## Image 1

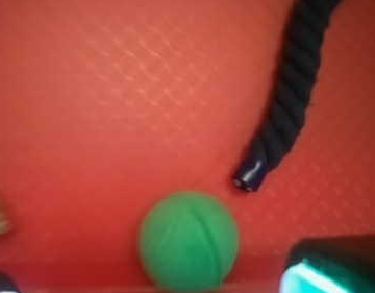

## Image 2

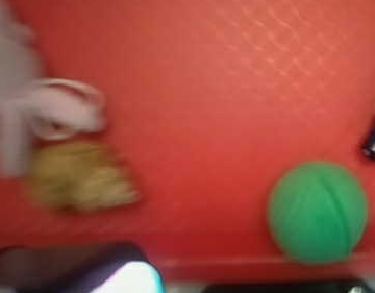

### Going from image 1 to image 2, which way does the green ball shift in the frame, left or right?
right

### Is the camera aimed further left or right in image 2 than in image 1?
left

